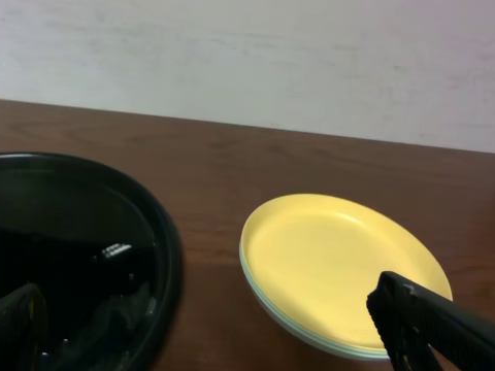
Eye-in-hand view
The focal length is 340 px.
the yellow plate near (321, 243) sideways correction = 12.6 centimetres to the right.
the yellow plate distance along gripper axis = 22.4 centimetres.
